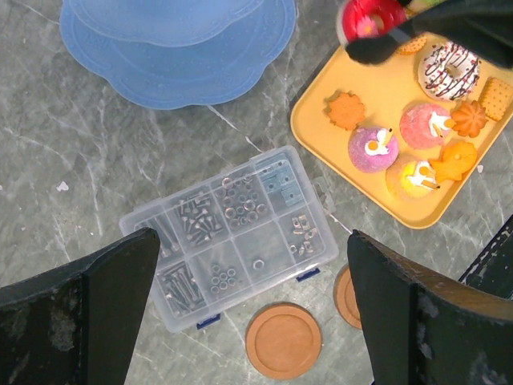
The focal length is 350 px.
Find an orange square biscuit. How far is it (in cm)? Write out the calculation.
Position in the image: (498, 91)
Edges: (487, 115), (503, 82)
Apparent size = √((503 - 487)² + (115 - 82)²) = 37 px
Actual size ≈ 4.7 cm
Distance from the camera = focal length · actual size / apparent size = 350 · 4.7 / 37 = 44.5 cm
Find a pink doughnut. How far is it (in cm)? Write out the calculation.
Position in the image: (371, 164)
Edges: (349, 149), (397, 149)
Apparent size = 397 - 349 = 48 px
Actual size ≈ 5.4 cm
Distance from the camera = focal length · actual size / apparent size = 350 · 5.4 / 48 = 39.4 cm
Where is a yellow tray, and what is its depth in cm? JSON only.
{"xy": [385, 86], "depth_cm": 42.0}
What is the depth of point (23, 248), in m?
0.39
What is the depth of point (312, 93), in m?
0.41
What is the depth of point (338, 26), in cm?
32.5
